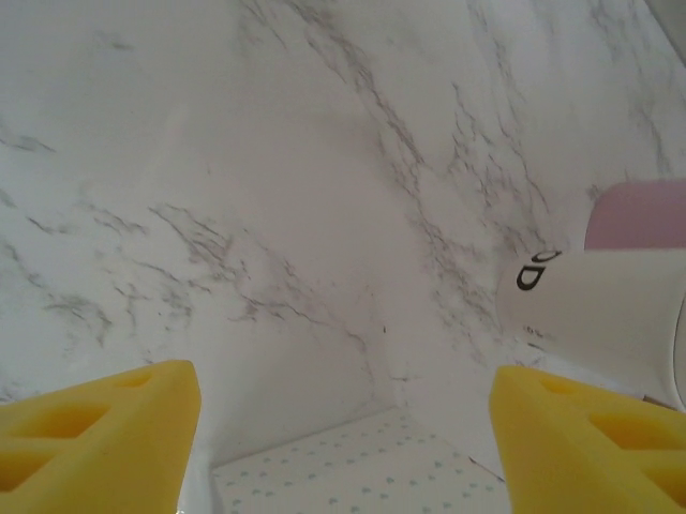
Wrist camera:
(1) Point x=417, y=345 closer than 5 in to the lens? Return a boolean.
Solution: False
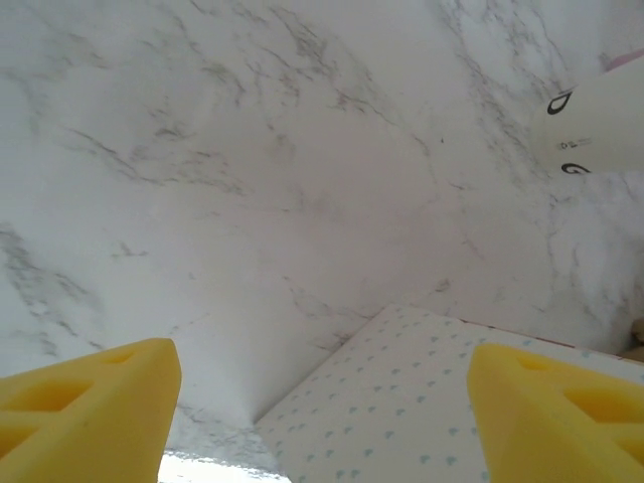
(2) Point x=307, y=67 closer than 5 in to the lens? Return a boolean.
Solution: False
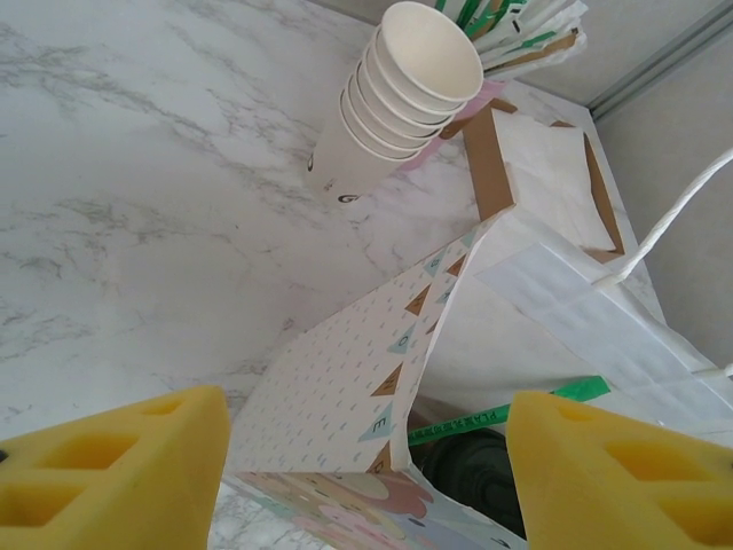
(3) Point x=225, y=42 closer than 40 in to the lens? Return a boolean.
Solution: True
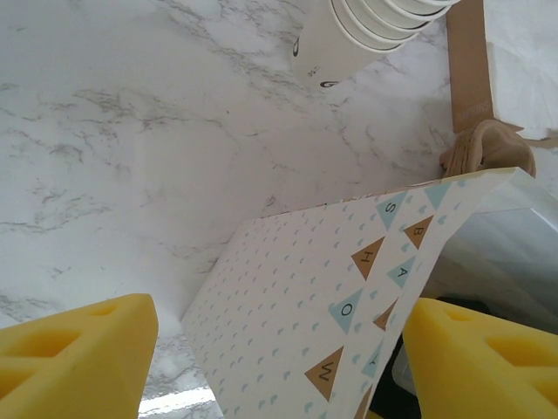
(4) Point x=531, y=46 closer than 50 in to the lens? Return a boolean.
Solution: True
